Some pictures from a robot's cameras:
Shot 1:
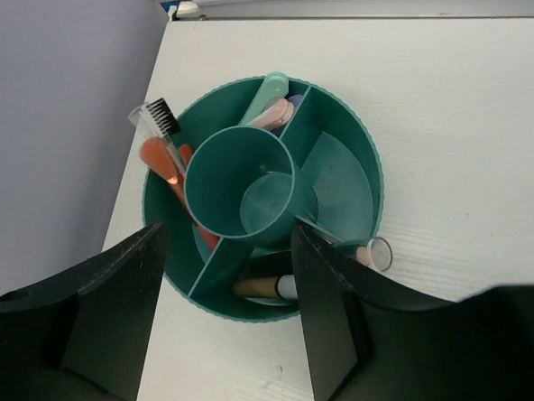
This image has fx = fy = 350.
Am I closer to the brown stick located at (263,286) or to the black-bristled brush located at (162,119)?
brown stick

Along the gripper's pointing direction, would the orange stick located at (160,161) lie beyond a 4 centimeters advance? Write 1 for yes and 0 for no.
1

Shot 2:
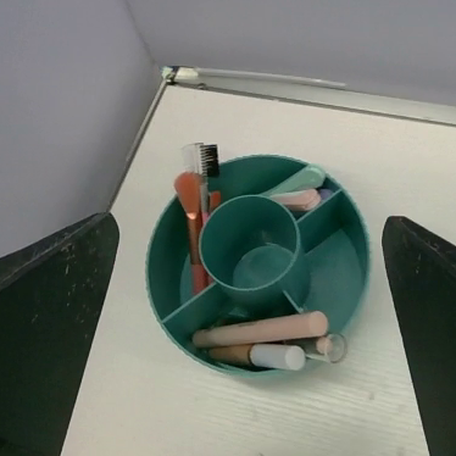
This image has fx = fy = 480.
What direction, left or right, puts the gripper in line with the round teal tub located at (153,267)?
left

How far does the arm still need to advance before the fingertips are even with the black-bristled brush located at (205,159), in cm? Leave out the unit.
13.4

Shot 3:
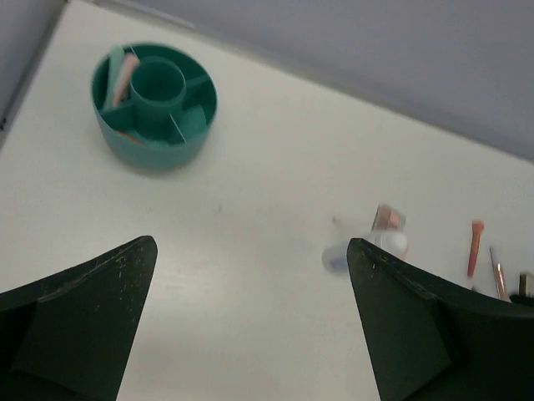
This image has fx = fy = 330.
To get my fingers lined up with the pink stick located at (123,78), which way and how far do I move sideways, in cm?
left by 16.9

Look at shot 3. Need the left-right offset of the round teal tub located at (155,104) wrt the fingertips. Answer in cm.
left by 11.9

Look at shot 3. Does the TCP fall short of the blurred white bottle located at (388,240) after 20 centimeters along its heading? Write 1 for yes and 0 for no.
0

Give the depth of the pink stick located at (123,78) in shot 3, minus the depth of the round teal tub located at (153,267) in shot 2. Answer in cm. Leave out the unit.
7.6

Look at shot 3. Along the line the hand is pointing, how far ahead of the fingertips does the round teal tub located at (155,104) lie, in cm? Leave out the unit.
24.0

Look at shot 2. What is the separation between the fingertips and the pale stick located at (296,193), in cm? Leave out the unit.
18.3

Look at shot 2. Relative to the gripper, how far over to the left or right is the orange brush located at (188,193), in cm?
left by 5.0

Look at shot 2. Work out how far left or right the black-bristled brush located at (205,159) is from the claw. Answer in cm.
left by 3.8

